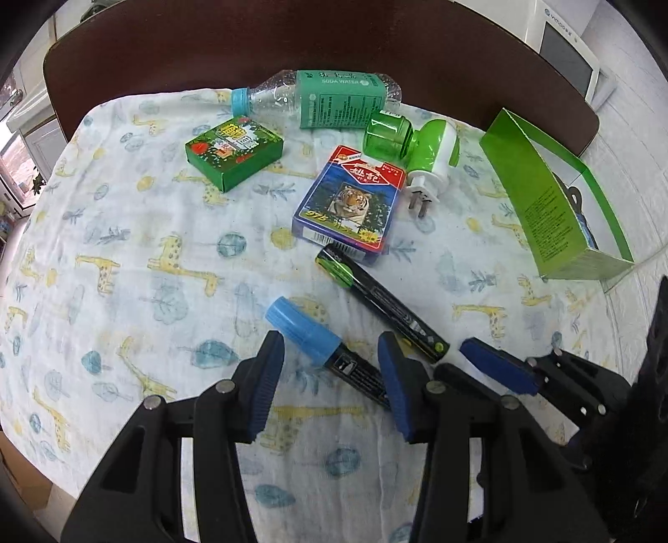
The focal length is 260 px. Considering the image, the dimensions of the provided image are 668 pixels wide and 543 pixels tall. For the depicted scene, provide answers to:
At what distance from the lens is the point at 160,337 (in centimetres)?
11.9

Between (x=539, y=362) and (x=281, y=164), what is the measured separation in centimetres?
23.3

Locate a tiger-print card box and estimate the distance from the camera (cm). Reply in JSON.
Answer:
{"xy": [347, 201], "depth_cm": 16.1}

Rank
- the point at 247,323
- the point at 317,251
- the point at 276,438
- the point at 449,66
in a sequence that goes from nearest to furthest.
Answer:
the point at 276,438 < the point at 247,323 < the point at 317,251 < the point at 449,66

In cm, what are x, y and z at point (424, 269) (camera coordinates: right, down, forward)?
(6.2, -0.3, 17.1)

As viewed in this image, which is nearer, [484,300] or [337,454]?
[337,454]

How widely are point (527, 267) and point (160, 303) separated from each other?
0.301 metres

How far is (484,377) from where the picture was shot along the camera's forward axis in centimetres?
14.3

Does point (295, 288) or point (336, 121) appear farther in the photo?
point (336, 121)

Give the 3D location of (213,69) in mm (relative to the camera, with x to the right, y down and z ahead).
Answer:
(-124, -208, 177)

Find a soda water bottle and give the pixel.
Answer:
(334, 100)

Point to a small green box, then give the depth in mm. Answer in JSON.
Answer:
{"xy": [234, 150], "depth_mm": 164}

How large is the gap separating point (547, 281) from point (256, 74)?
14.44 inches

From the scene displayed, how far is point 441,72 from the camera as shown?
0.644 ft

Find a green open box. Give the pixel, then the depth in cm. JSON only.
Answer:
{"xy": [547, 209], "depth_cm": 18.3}

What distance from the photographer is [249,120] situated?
0.591ft

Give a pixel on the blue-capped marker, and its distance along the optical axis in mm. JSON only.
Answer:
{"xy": [311, 336], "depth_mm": 122}

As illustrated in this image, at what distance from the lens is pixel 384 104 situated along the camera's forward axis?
0.187m

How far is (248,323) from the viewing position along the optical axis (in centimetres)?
13.4

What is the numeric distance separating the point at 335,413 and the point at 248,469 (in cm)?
5.8

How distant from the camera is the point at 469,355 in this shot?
14.0 centimetres

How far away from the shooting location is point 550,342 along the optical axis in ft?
0.547
